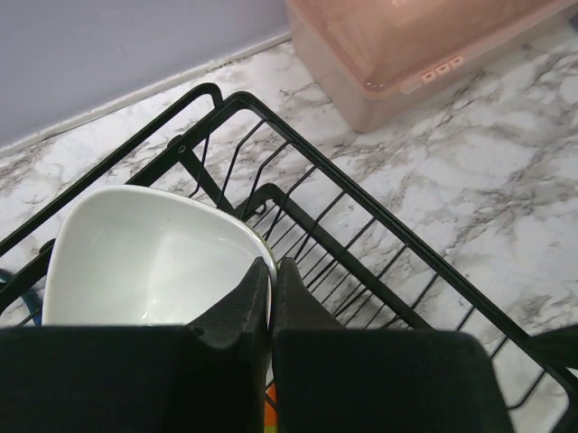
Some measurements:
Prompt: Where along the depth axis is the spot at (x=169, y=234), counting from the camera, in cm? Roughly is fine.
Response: 17 cm

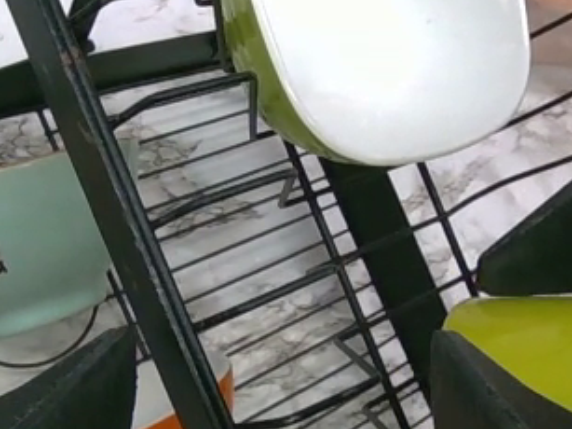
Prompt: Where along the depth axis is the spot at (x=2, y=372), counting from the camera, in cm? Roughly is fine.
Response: 36 cm

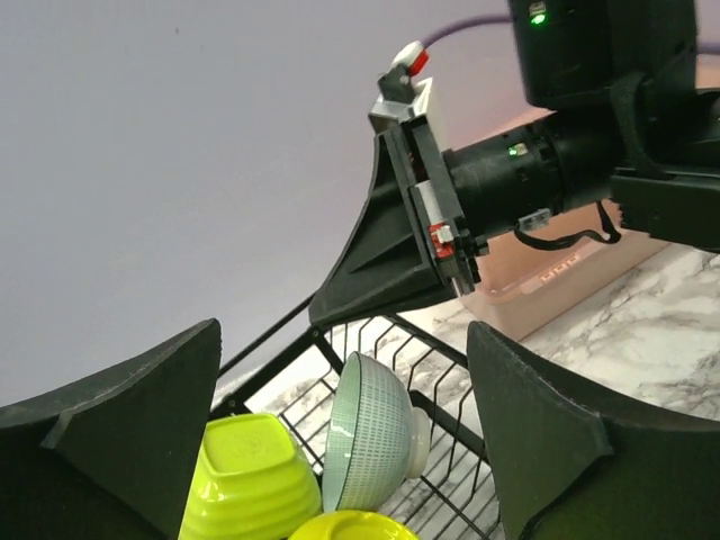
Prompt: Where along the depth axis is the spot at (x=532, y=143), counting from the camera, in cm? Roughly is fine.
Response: 23 cm

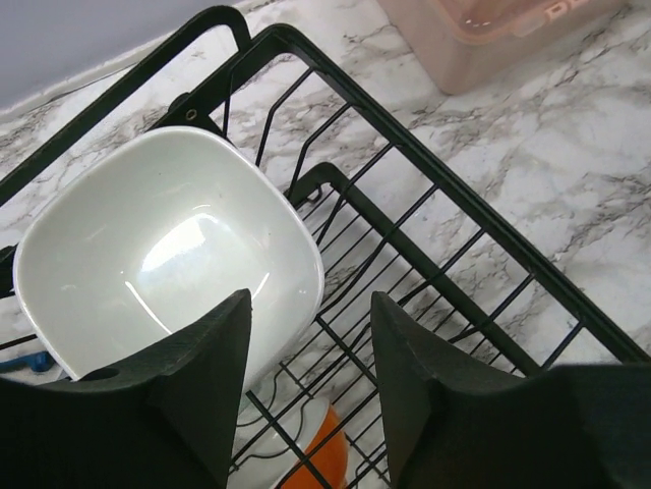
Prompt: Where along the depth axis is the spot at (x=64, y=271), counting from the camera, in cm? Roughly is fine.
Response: 15 cm

